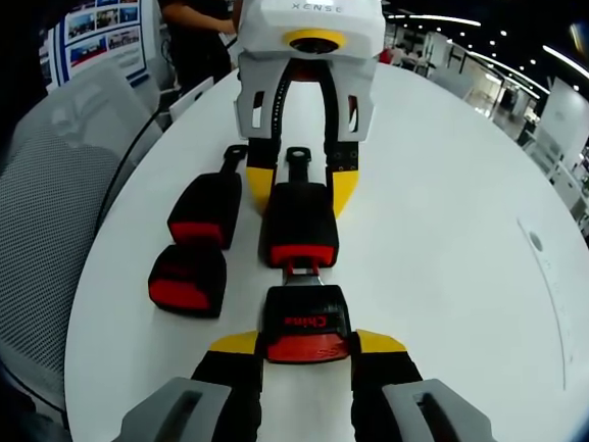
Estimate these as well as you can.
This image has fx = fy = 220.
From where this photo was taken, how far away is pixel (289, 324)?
That's 0.104 metres.
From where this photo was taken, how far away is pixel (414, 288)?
That's 0.148 metres.
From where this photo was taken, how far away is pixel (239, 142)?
That's 0.276 metres.
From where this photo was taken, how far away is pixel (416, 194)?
That's 0.219 metres.
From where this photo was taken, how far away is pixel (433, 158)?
That's 0.277 metres.
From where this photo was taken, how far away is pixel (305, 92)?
That's 0.434 metres.
